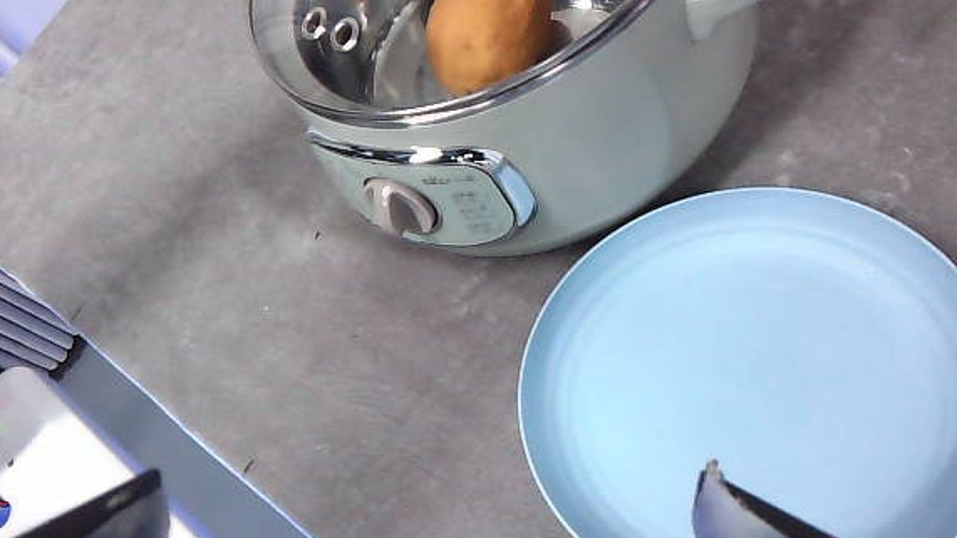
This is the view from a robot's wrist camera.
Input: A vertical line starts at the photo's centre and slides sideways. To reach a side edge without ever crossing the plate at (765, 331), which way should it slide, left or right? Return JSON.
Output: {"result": "left"}
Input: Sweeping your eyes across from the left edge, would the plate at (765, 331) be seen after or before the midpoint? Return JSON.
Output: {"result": "after"}
